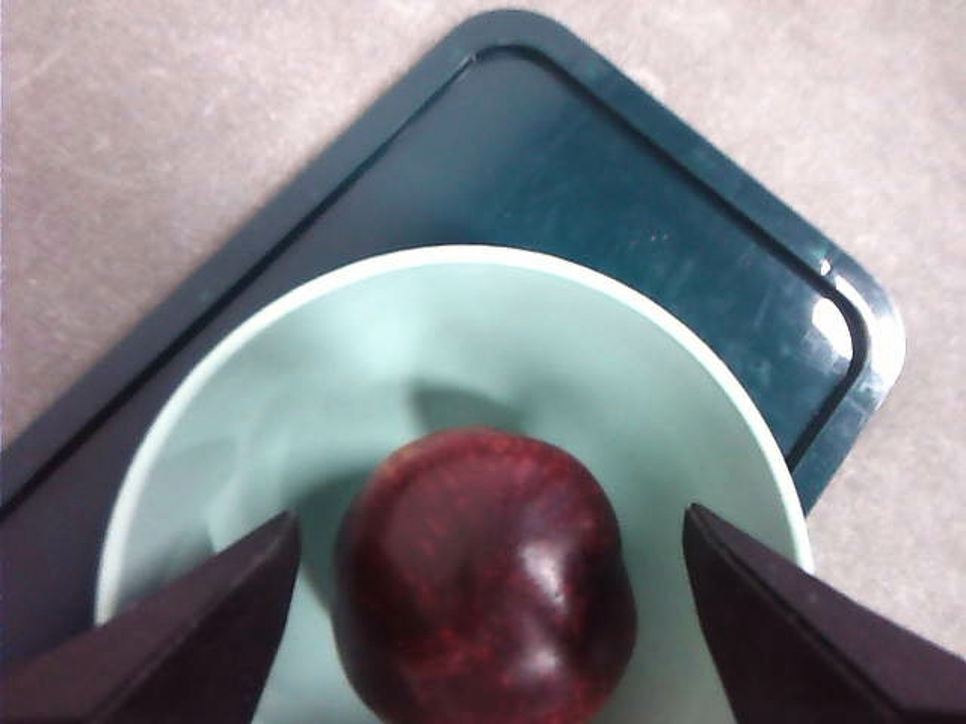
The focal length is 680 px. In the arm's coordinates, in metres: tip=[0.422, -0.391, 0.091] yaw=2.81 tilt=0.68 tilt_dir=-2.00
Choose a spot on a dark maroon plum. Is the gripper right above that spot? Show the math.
Dark maroon plum: at (483, 573)
Spot straight below the gripper: (500, 527)
Gap right in the image ≈ -0.003 m
Gap up in the image ≈ -0.009 m
Image right, in the arm's axes = (cos(yaw), sin(yaw)) = (cos(2.81), sin(2.81)) = (-0.946, 0.326)
Image up, in the arm's axes = (-sin(yaw), cos(yaw)) = (-0.326, -0.946)
Move = gap right × image right + gap up × image up = -0.003 × (-0.946, 0.326) + (-0.009) × (-0.326, -0.946) = (0.006, 0.008) m
Target = tip + move = (0.422, -0.391) + (0.006, 0.008) = (0.428, -0.383) m
Length of the move = √(0.006² + 0.008²) = 0.010 m
Lined up (within 0.02 m)? 0.010 < 0.02, so yes
